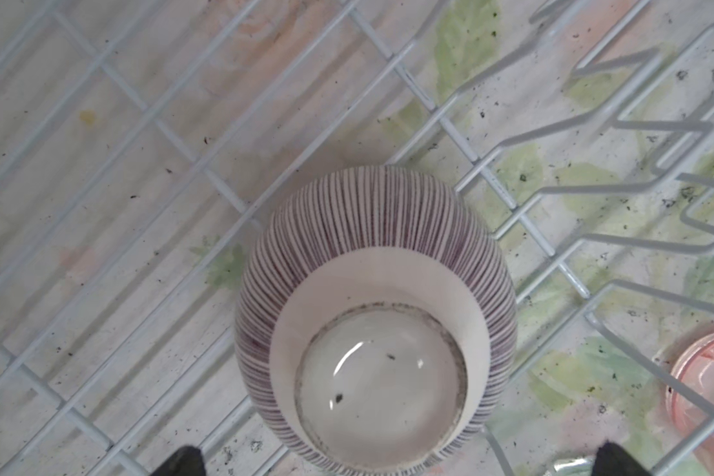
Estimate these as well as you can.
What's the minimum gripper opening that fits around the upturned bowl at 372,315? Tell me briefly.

The upturned bowl at 372,315 is approximately 9.4 centimeters in width.

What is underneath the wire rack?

A pale surface with a faded floral and leaf pattern, dotted with dark specks.

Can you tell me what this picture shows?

An upside-down bowl with thin dark purplish stripes and a plain white base sits on a white wire rack, with a faded floral-patterned surface underneath.

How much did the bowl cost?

I can't tell its price from the photo.

